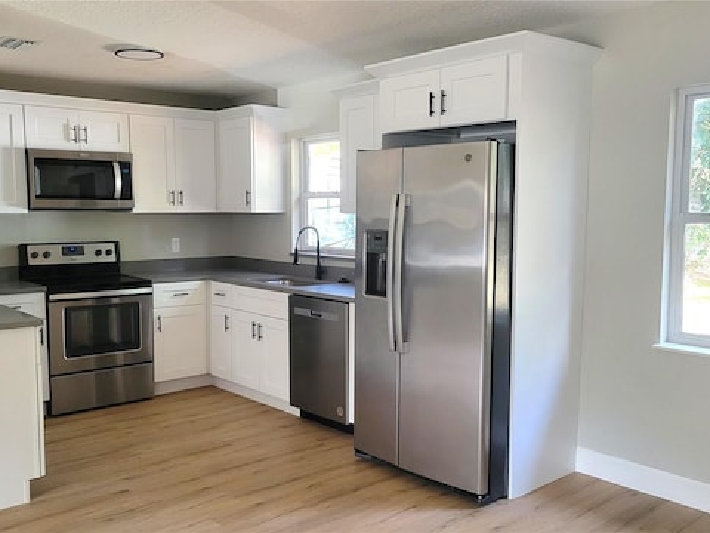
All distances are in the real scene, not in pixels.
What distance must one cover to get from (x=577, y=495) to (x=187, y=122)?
152 inches

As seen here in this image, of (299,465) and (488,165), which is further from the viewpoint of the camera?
(299,465)

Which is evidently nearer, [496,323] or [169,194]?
[496,323]

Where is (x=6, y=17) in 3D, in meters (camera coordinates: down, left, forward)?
(-1.23, 1.72, 3.35)

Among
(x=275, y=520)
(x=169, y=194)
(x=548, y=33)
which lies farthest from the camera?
(x=169, y=194)

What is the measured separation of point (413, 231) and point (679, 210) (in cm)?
125

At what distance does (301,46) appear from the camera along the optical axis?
3.98m

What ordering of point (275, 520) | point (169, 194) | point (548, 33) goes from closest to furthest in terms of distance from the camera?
point (275, 520)
point (548, 33)
point (169, 194)

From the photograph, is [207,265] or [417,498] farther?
[207,265]

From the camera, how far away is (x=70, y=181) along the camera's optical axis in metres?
4.77

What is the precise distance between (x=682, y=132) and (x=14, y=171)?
4075mm

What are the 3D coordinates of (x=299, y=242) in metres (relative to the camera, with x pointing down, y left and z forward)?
(-0.19, 0.43, 5.31)

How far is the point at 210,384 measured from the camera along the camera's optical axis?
536cm

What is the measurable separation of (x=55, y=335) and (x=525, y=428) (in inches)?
120

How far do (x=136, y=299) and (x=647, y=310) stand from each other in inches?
130

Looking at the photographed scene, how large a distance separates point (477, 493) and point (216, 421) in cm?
192

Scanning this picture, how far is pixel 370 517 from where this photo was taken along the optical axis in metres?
3.09

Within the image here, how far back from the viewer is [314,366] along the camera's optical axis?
4258mm

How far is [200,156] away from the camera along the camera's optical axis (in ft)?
17.9

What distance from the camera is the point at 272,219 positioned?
5.51m

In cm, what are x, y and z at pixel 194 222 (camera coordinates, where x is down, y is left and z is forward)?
(-37, 137, 581)

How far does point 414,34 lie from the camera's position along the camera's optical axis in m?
3.69

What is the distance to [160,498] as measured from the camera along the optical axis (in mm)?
3256
